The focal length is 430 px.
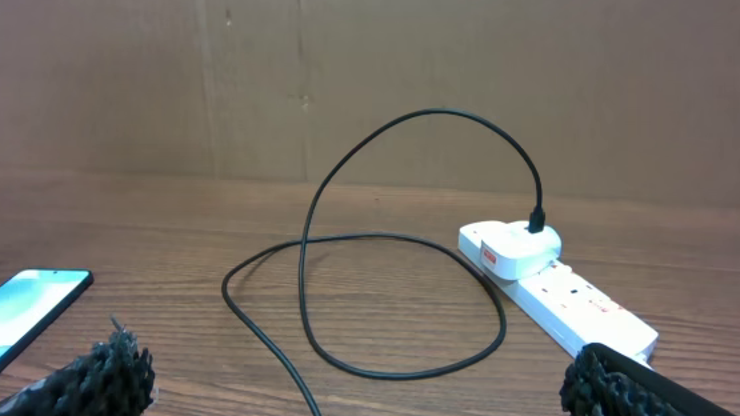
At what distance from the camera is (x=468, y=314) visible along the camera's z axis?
1.258 feet

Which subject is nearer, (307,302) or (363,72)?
(307,302)

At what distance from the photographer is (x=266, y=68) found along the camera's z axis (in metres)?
0.590

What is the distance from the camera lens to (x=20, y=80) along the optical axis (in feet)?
2.101

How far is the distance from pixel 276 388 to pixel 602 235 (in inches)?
16.03

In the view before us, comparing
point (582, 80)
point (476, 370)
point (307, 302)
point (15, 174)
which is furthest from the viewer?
point (15, 174)

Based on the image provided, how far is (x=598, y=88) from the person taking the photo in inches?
21.56

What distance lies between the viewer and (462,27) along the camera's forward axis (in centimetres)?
53.8

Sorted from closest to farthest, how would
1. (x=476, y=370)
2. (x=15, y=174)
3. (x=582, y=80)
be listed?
(x=476, y=370), (x=582, y=80), (x=15, y=174)

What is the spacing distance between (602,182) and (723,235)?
14.8 cm

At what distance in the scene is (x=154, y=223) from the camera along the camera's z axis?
52.9 centimetres

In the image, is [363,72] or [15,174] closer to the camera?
[363,72]

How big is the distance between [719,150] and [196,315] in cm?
65.7

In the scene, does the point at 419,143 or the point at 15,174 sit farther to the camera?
the point at 15,174

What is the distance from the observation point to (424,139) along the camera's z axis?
0.603 meters

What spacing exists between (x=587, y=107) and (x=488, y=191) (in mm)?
166

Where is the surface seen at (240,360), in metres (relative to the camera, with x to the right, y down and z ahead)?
(-0.100, 0.118, 0.333)

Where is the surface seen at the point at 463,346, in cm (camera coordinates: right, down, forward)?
(7.5, 11.1, 34.8)

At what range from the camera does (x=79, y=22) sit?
59.4 cm

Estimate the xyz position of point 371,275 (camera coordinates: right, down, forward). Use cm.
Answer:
(0.1, 6.7, 43.6)

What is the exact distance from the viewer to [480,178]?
616 millimetres

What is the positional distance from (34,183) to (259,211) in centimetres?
37.0

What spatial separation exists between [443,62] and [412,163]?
0.144 m
